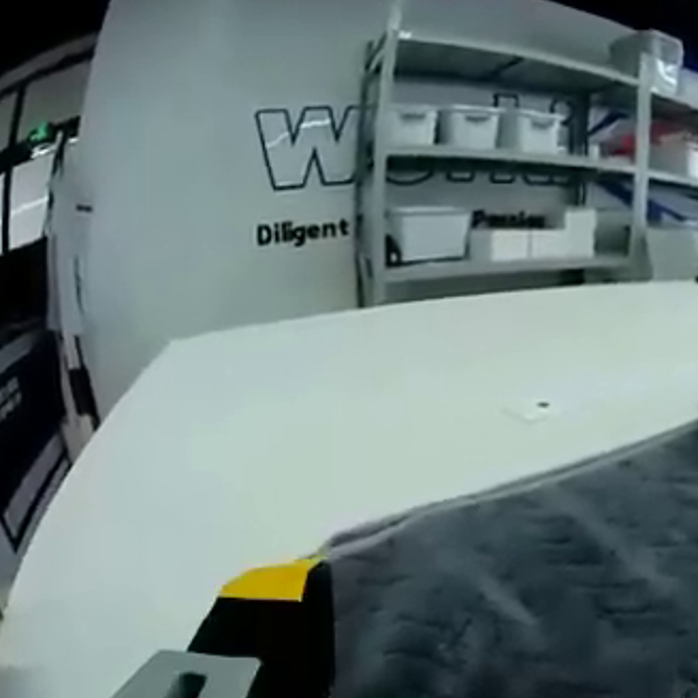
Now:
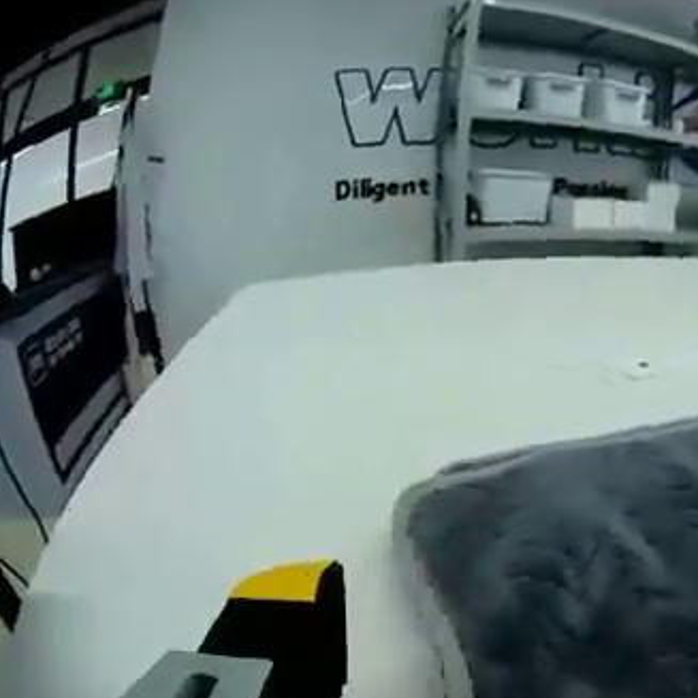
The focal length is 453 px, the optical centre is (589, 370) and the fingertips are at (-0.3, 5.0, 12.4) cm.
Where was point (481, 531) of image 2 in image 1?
[362, 605]
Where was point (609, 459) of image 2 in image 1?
[486, 518]
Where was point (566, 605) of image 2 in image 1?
[442, 679]
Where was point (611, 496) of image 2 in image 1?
[489, 557]
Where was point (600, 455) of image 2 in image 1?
[478, 514]
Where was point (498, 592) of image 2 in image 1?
[376, 669]
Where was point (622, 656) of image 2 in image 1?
out of view
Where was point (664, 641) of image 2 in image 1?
out of view
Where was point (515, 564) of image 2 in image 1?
[391, 640]
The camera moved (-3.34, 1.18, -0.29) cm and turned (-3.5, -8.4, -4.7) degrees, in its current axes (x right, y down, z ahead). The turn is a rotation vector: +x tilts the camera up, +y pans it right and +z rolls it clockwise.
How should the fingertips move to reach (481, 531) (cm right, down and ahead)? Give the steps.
Same point in image 1: (362, 605)
Lens distortion: too large to triangulate
Depth by eye ≈ 18.0 cm
Right of the camera ≈ -4.6 cm
Down from the camera ≈ 6.8 cm
Offset = (right, down, depth) - fingertips = (-4.6, 6.8, 18.0) - (-0.3, 5.0, 12.4) = (-4.3, 1.8, 5.6) cm
If I closed now, would that point be between the fingertips? no
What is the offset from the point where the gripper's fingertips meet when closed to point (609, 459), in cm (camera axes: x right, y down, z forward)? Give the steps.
Same point in image 1: (486, 518)
Lens distortion: too large to triangulate
Depth by eye ≈ 24.8 cm
Right of the camera = (x - centre x) * depth / focal length = (609 - 589) * 24.8 / 453 = 1.1 cm
Down from the camera = (y - centre y) * depth / focal length = (459 - 370) * 24.8 / 453 = 4.9 cm
Offset = (right, down, depth) - fingertips = (1.1, 4.9, 24.8) - (-0.3, 5.0, 12.4) = (1.4, -0.1, 12.4) cm
If I closed now, would that point be between the fingertips? no
